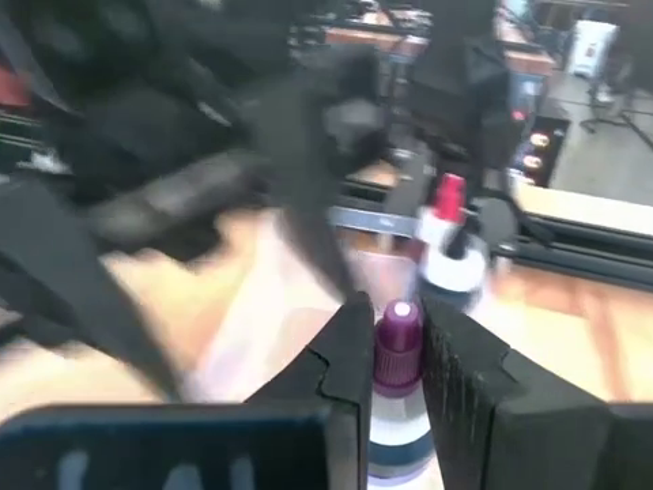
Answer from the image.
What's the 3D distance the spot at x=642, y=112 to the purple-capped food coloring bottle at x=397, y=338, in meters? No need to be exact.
About 4.72 m.

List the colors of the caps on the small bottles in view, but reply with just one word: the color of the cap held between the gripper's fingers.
Purple

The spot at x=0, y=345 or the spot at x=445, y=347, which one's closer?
The spot at x=445, y=347.

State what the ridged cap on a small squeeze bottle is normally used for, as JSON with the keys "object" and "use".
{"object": "bottle cap", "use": "closing the bottle so its contents don't spill or leak"}

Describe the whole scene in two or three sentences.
Black gripper fingers in the foreground close around the cap of a small bottle above a light wooden tabletop. Other small capped bottles stand just behind it, and blurry black robotic parts fill the upper left. Beyond the table's dark metal edge, there is a grey floor with assorted equipment.

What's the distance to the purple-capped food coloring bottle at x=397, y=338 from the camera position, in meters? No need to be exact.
About 0.09 m.

